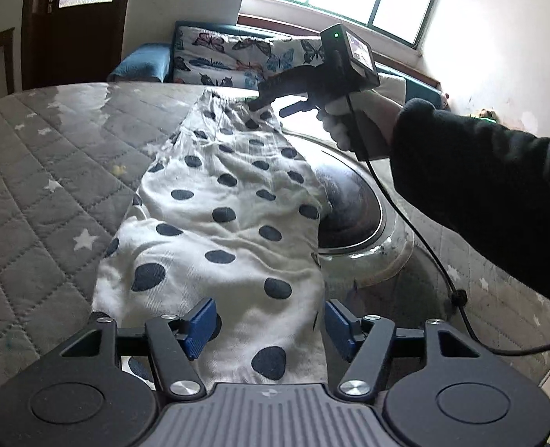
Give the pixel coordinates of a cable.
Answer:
(437, 264)

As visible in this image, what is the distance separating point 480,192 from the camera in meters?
0.227

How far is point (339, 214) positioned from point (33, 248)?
313mm

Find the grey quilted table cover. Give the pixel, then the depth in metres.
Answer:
[34, 201], 0.219 metres

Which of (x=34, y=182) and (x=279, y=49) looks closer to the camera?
(x=34, y=182)

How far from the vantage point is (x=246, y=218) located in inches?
9.67

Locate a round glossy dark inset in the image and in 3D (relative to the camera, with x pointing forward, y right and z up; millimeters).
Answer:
[351, 209], at (342, 92, 18)

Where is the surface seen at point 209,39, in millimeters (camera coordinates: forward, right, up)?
(1520, -397, 1142)

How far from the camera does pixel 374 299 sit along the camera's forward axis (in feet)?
0.790

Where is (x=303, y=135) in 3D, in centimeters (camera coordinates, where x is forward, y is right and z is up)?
(47.0, 4.8, 14.6)

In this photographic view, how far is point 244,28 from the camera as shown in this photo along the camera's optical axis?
5.407ft

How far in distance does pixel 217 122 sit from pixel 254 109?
0.221 feet

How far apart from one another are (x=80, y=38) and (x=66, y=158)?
2.169 metres

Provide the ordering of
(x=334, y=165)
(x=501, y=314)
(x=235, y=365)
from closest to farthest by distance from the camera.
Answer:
(x=235, y=365)
(x=501, y=314)
(x=334, y=165)

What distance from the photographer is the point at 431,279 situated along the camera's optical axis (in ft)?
0.923

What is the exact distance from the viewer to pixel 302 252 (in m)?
0.230

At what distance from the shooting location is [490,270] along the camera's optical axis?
33.2cm

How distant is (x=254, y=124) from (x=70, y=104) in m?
0.339

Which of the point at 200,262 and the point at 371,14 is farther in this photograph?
the point at 371,14

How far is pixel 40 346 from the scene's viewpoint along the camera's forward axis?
133 millimetres
